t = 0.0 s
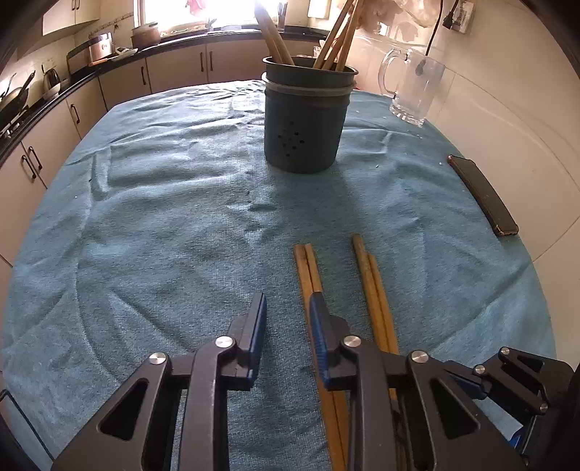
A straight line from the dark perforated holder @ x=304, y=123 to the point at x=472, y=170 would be thirteen inches long.
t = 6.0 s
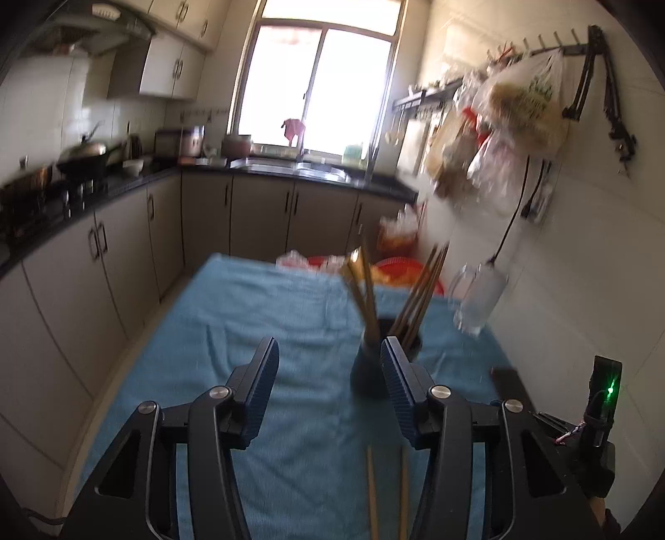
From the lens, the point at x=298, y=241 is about sixty-one inches away.
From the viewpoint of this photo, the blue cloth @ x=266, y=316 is eighteen inches away.
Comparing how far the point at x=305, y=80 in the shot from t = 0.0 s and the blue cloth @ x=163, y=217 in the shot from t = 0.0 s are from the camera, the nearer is the point at x=305, y=80 in the shot from t = 0.0 s.
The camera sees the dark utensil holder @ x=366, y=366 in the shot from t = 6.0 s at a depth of thirteen inches.
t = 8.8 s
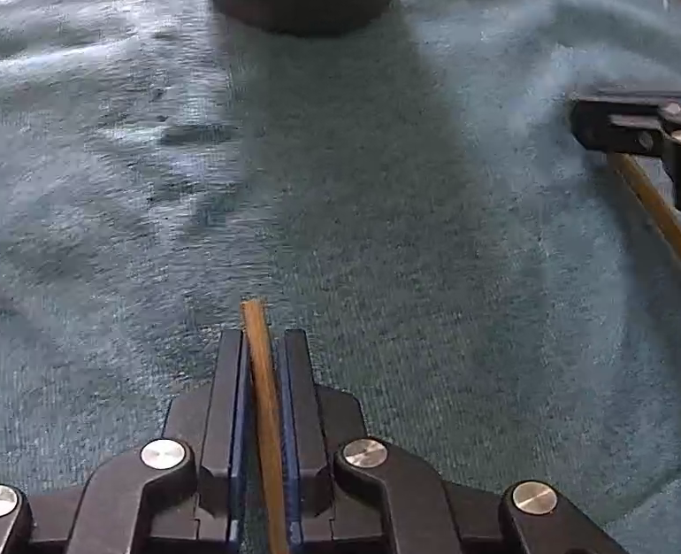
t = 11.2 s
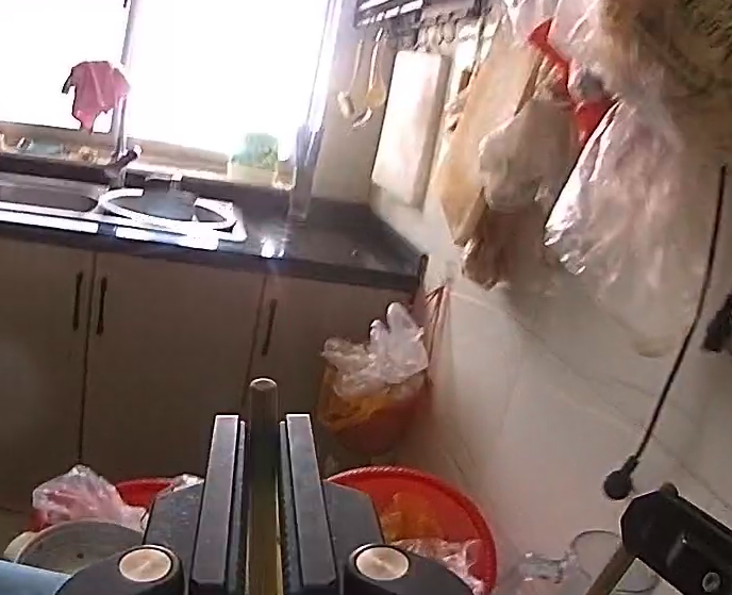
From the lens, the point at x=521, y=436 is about thirty-eight inches away.
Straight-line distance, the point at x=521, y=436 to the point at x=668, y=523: thirty-three inches.
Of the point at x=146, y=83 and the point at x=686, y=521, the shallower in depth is the point at x=686, y=521.
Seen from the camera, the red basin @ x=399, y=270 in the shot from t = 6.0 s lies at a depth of forty-one inches.
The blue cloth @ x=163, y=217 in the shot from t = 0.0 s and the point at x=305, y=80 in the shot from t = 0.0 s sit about six inches from each other.
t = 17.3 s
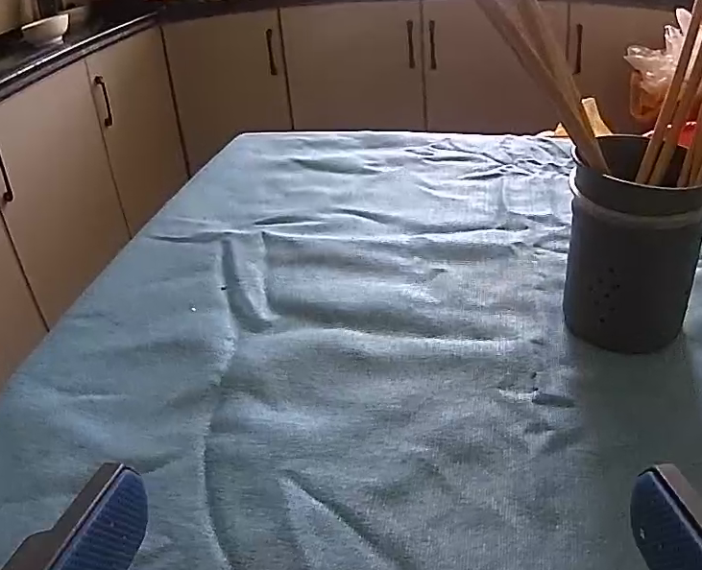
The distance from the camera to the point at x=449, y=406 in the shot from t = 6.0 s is three inches.
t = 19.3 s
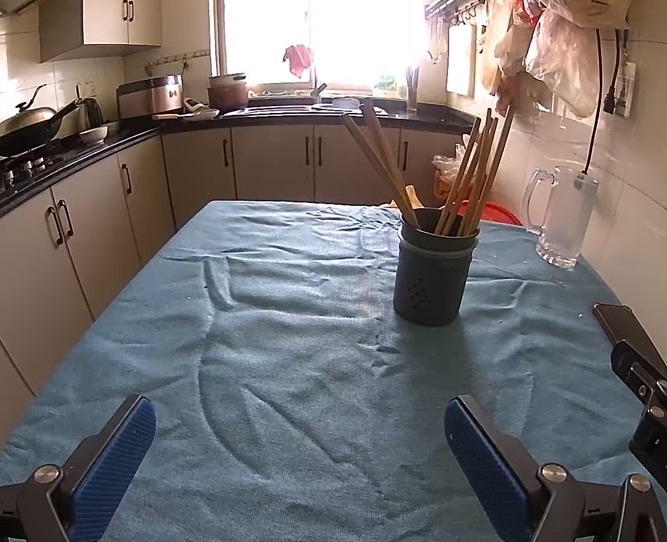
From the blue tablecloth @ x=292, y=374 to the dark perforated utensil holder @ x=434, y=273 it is six inches.
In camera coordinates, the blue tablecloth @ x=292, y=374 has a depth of twelve inches.
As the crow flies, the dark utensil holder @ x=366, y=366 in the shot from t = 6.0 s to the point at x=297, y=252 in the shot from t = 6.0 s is fifty-three inches.
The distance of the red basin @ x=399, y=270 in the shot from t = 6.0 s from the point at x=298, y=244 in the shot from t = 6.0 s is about twenty-nine inches.
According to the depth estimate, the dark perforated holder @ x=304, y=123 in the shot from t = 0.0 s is six inches from the camera.
